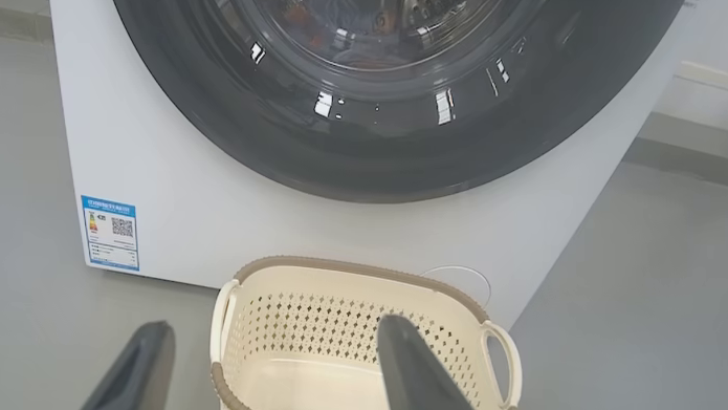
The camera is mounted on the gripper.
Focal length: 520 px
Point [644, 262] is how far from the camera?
0.987m, roughly.

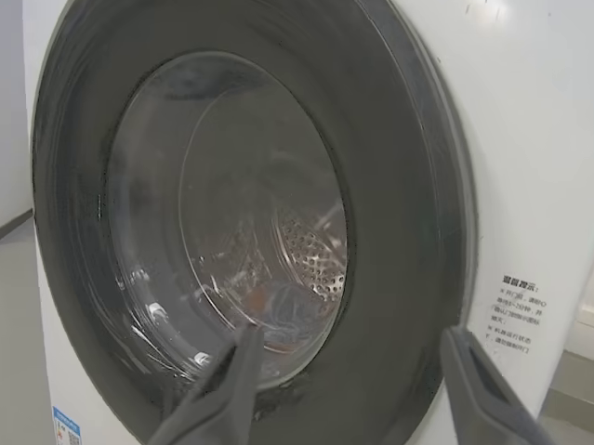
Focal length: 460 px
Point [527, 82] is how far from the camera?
0.231m, roughly.

